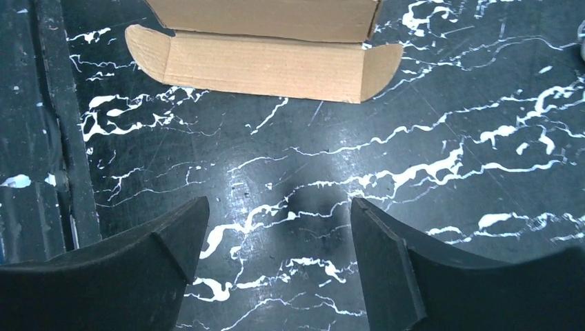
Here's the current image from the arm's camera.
How far is the box at (265,47) from the end of the gripper fingers in millimeters? It's 173 millimeters.
